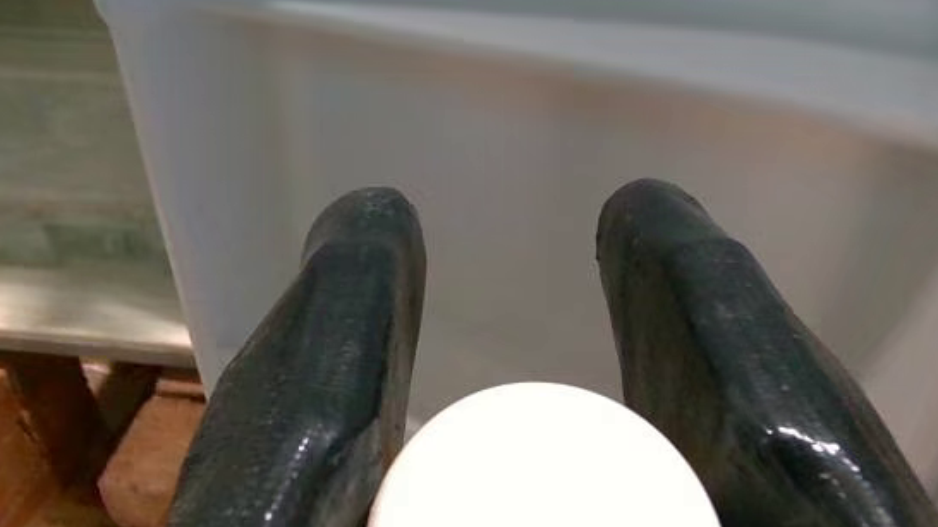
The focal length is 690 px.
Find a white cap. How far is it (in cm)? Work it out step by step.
Pixel: (538, 484)
Edge pixels: (382, 485), (701, 485)
Apparent size = 701 - 382 = 319 px
Physical size ≈ 2.7 cm
Depth = focal length × physical size / apparent size = 690 × 2.7 / 319 = 5.8 cm
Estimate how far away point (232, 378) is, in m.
0.063
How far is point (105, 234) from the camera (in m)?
0.674
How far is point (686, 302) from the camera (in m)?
0.068
